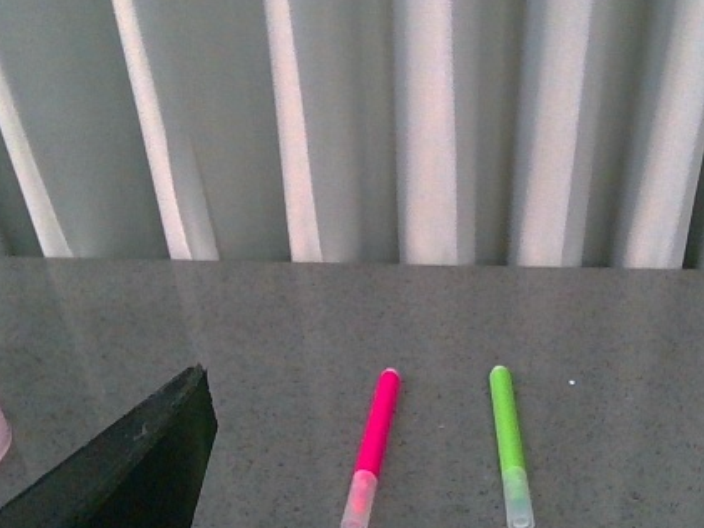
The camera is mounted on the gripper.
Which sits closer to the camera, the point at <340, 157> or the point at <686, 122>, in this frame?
The point at <686, 122>
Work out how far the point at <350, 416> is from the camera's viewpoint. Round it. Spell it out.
Forty-eight centimetres
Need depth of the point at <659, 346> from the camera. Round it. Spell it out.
Fifty-three centimetres
